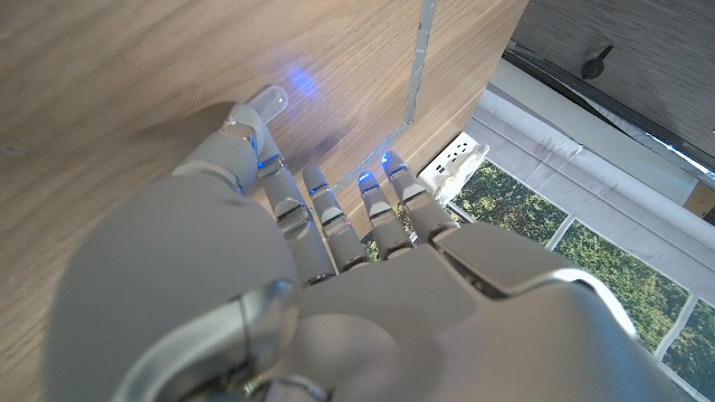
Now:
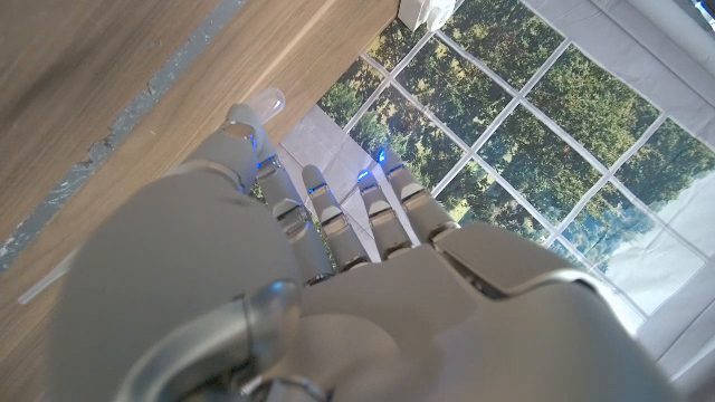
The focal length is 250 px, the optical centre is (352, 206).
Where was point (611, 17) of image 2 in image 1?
[608, 202]
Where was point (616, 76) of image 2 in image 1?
[628, 252]
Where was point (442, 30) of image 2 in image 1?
[453, 201]
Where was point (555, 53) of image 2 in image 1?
[562, 226]
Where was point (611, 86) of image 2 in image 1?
[627, 262]
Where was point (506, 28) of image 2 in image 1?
[511, 202]
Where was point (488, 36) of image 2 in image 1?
[496, 208]
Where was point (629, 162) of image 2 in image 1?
[674, 347]
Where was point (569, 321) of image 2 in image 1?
on the gripper
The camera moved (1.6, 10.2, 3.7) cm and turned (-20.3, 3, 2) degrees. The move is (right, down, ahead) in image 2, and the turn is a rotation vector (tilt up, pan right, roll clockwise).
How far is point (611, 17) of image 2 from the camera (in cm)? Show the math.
Same point in image 1: (608, 202)
Lens distortion: small, but non-square pixels can throw off triangulation
Depth by eye ≈ 41.9 cm
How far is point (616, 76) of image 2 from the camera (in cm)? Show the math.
Same point in image 1: (628, 252)
Lens distortion: small, but non-square pixels can throw off triangulation
Depth by eye ≈ 43.6 cm
